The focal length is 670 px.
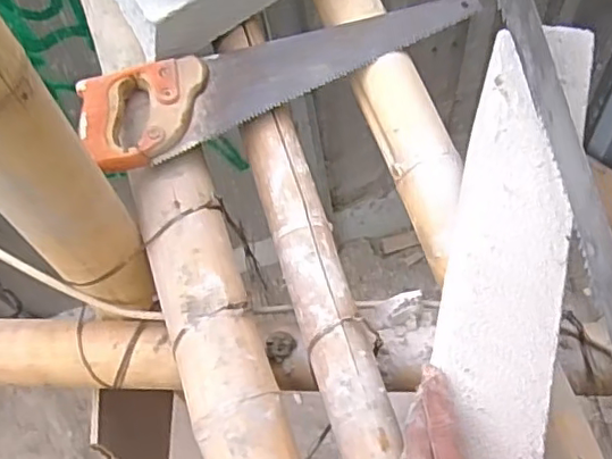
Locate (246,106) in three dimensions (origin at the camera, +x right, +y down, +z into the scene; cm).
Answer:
(-6.4, -13.6, 77.2)

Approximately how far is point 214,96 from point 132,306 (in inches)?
9.93

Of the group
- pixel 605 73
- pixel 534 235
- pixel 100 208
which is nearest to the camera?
pixel 534 235

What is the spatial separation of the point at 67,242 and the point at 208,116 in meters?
0.204

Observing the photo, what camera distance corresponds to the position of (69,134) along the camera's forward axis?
608mm

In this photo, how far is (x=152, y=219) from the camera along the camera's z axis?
719mm

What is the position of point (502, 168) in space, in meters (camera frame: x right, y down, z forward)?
(0.144, -0.043, 0.482)

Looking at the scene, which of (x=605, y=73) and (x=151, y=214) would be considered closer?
(x=151, y=214)

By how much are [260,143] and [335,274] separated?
175mm

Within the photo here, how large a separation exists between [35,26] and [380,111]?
898 mm

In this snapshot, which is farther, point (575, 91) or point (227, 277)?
point (227, 277)

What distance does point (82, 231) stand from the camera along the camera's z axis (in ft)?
2.149

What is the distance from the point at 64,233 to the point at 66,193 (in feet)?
0.165

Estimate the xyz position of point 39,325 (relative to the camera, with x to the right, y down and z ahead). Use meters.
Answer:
(-0.306, 0.113, 0.788)

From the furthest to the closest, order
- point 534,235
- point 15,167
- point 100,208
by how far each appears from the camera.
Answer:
point 100,208 → point 15,167 → point 534,235

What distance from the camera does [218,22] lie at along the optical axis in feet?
2.693

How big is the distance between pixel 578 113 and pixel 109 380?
56.3 centimetres

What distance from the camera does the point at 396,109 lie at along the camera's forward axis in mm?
760

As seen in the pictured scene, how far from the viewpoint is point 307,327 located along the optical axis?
685mm

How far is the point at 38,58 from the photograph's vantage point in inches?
56.18

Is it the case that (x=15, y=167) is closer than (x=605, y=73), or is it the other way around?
(x=15, y=167)

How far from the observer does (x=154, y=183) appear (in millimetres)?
735

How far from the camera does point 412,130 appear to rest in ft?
2.436
